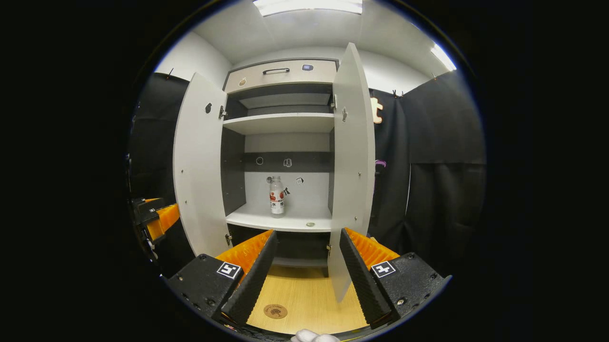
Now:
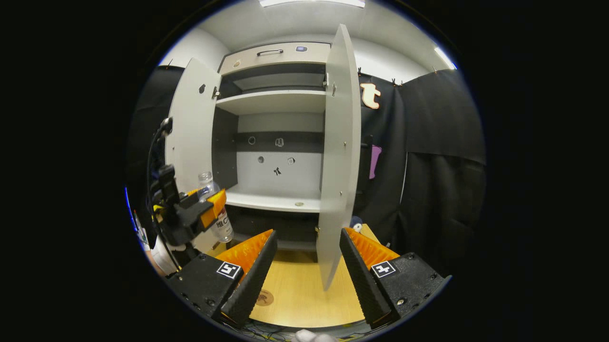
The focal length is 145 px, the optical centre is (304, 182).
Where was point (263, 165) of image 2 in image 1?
[271, 185]
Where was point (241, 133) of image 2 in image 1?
[249, 153]
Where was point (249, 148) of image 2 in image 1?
[257, 169]
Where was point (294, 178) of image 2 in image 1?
[303, 198]
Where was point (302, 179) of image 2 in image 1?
[312, 199]
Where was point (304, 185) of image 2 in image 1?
[314, 205]
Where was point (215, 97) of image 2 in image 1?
[222, 117]
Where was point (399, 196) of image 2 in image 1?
[405, 208]
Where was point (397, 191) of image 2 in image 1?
[403, 203]
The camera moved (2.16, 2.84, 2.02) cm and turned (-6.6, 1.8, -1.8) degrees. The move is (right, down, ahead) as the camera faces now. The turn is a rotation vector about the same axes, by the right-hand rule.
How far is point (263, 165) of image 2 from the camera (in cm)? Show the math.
In image 1: (271, 185)
Lens distortion: small
Corrected for the turn = (271, 185) rotated by (6.6, -1.8, 1.8) degrees = (266, 167)
Parallax in x = 266 − 263 = 3 px, too small to triangulate
Estimated depth ≈ 75.5 cm
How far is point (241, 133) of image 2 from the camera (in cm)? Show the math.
In image 1: (249, 153)
Lens distortion: too large to triangulate
Estimated depth ≈ 69.8 cm
